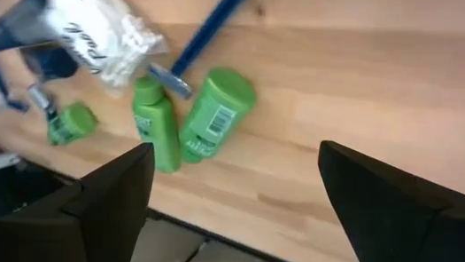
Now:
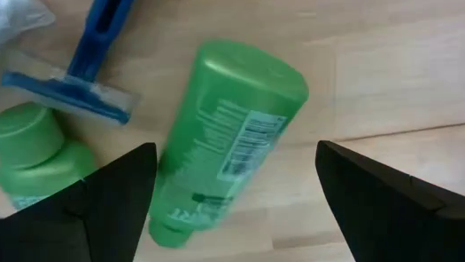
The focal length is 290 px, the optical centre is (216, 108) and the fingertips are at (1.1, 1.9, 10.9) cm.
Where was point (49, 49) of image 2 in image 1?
[165, 59]
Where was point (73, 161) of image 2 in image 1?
[163, 107]
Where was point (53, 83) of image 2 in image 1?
[163, 74]
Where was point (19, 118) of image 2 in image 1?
[148, 83]
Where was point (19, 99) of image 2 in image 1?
[149, 75]
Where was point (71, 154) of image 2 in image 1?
[163, 104]
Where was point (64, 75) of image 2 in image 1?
[168, 72]
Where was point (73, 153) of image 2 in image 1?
[164, 104]
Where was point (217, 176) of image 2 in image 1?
[206, 129]
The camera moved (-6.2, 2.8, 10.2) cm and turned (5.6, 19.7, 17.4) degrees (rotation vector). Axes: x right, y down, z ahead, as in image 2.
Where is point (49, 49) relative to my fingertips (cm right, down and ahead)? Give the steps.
In image 1: (165, 59)
Lens distortion: small
Without the rotation = (165, 59) rotated by (-5.6, -19.7, -17.4) degrees = (43, 119)
Parallax in y = 119 − 49 = 70 px
Pixels from centre = 119 − 108 = 11 px
Depth = (focal length × move down − pixels from centre × move ahead) / parallax = (290 × 2.8 − 11 × 10.2) / 70 = (812 − 112.2) / 70 = 699.8 / 70 = 10.0 cm
Right of the camera = (x − centre x) × depth / focal length = (49 − 216) × 10.0 / 290 = -5.8 cm
Down from the camera = (y − centre y) × depth / focal length = (49 − 108) × 10.0 / 290 = -2.0 cm
Offset = (right, down, depth) − fingertips = (-5.8, -2.0, 10.0) − (1.1, 1.9, 10.9) = (-6.9, -3.9, -0.9) cm
Between the fingers? no
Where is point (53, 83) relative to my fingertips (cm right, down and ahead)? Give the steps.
In image 1: (163, 74)
Lens distortion: small
Without the rotation = (163, 74) rotated by (-5.6, -19.7, -17.4) degrees = (45, 136)
Parallax in y = 136 − 83 = 53 px
Pixels from centre = 136 − 108 = 28 px
Depth = (focal length × move down − pixels from centre × move ahead) / parallax = (290 × 2.8 − 28 × 10.2) / 53 = (812 − 285.6) / 53 = 526.4 / 53 = 9.9 cm
Right of the camera = (x − centre x) × depth / focal length = (53 − 216) × 9.9 / 290 = -5.6 cm
Down from the camera = (y − centre y) × depth / focal length = (83 − 108) × 9.9 / 290 = -0.9 cm
Offset = (right, down, depth) − fingertips = (-5.6, -0.9, 9.9) − (1.1, 1.9, 10.9) = (-6.7, -2.8, -1.0) cm
Between the fingers? no
